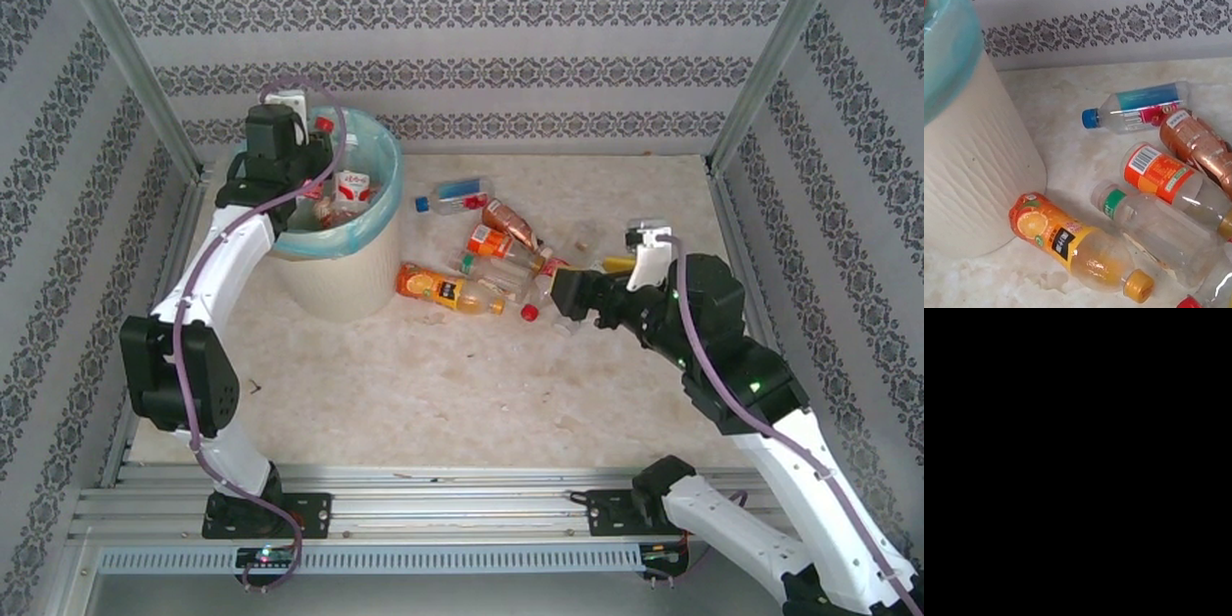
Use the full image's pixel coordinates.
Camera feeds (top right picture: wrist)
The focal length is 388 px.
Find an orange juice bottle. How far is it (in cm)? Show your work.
Location: (1079, 249)
Endpoints: (1069, 271), (1095, 228)
Size in pixels = sqrt((1095 - 1069)^2 + (271 - 228)^2) = 50 px
Physical size: about 5.6 cm
Distance = focal length * physical size / size in pixels = 388 * 5.6 / 50 = 43.5 cm
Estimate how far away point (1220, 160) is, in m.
0.444
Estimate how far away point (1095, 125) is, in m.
0.599
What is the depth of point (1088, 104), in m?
0.678
